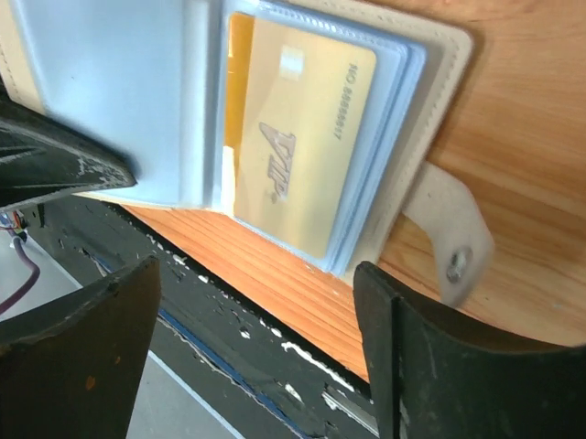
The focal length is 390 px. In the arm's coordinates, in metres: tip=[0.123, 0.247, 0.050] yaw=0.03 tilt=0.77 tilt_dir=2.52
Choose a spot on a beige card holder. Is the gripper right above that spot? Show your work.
Beige card holder: pixel (419, 191)
Spot straight below the gripper: (297, 237)
Error right in the image ≈ 0.045 m
Error up in the image ≈ 0.029 m
Image right, in the arm's axes = (cos(yaw), sin(yaw)) = (cos(0.03), sin(0.03)) = (1.000, 0.030)
Image up, in the arm's axes = (-sin(yaw), cos(yaw)) = (-0.030, 1.000)
Move = error right · image right + error up · image up = 0.045 · (1.000, 0.030) + 0.029 · (-0.030, 1.000) = (0.044, 0.030) m
New position = tip + move = (0.123, 0.247) + (0.044, 0.030) = (0.167, 0.277) m
Length of the move = √(0.044² + 0.030²) = 0.053 m
Lined up (within 0.02 m)? 0.053 ≥ 0.02, so no
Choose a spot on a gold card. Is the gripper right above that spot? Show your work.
Gold card: pixel (309, 75)
Spot straight below the gripper: (297, 237)
Error right in the image ≈ 0.010 m
Error up in the image ≈ 0.067 m
Image right, in the arm's axes = (cos(yaw), sin(yaw)) = (cos(0.03), sin(0.03)) = (1.000, 0.030)
Image up, in the arm's axes = (-sin(yaw), cos(yaw)) = (-0.030, 1.000)
Move = error right · image right + error up · image up = 0.010 · (1.000, 0.030) + 0.067 · (-0.030, 1.000) = (0.008, 0.067) m
New position = tip + move = (0.123, 0.247) + (0.008, 0.067) = (0.131, 0.314) m
Length of the move = √(0.008² + 0.067²) = 0.067 m
Lined up (within 0.02 m)? 0.067 ≥ 0.02, so no
